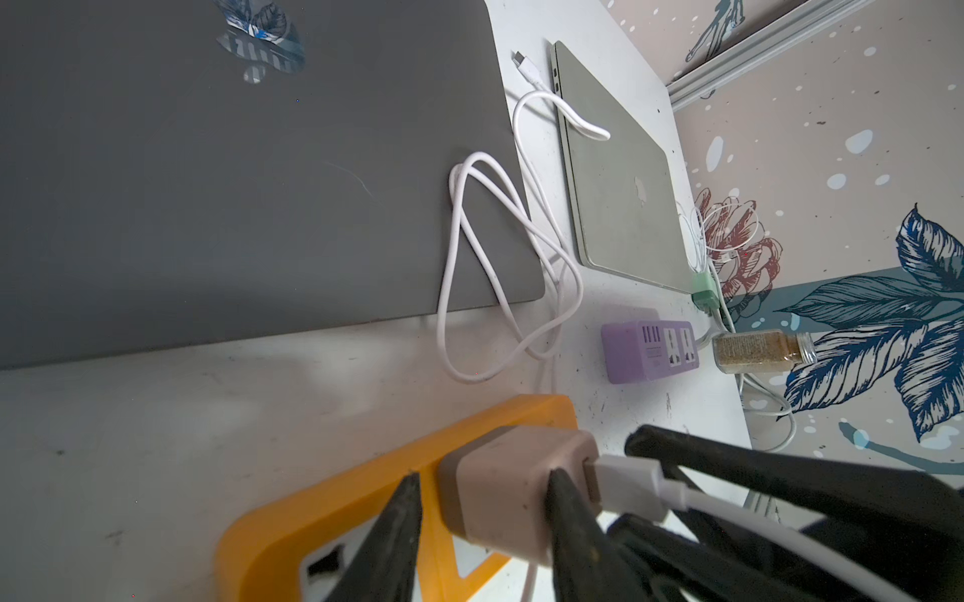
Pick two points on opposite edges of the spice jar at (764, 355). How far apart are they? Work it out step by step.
True size ≈ 5.8 cm
Endpoints: (763, 331), (765, 372)
Apparent size = sqrt((765 - 763)^2 + (372 - 331)^2) = 41 px
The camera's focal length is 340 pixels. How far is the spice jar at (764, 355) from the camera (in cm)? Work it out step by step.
Depth = focal length * true size / apparent size = 340 * 5.8 / 41 = 48.1 cm
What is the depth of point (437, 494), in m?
0.12
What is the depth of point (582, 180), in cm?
30.0
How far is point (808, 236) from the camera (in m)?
0.60
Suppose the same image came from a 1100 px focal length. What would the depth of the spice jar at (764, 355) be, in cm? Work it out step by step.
Depth = focal length * true size / apparent size = 1100 * 5.8 / 41 = 155.6 cm
